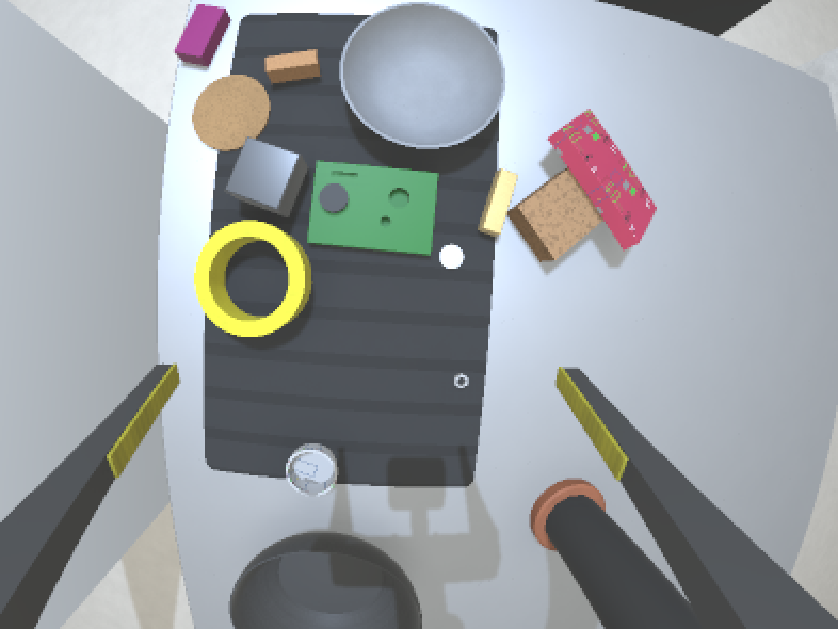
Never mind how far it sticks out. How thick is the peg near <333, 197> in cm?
Approx. 2.8 centimetres.

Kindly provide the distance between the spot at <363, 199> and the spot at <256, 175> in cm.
Approx. 10.5 centimetres.

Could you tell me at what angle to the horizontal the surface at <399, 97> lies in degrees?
Approx. 1 deg.

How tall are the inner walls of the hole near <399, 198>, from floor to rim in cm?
Approx. 1.1 centimetres.

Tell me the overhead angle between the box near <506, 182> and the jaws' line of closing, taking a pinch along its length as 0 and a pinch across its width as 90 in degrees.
Approx. 72 deg.

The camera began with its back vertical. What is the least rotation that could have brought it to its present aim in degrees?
Approx. 82 deg.

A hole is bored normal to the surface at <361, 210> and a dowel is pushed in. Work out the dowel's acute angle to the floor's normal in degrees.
Approx. 0 deg.

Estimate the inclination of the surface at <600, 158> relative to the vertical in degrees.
Approx. 58 deg.

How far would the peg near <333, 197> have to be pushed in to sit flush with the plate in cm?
Approx. 0.7 centimetres.

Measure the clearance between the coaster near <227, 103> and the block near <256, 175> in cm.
Approx. 1.4 centimetres.

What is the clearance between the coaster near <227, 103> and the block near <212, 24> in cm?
Approx. 2.3 centimetres.

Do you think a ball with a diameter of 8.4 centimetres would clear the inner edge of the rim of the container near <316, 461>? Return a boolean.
False

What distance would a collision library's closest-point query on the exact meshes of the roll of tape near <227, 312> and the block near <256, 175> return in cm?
Approx. 1.4 centimetres.

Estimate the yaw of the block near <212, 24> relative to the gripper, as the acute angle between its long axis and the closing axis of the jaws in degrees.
Approx. 73 deg.

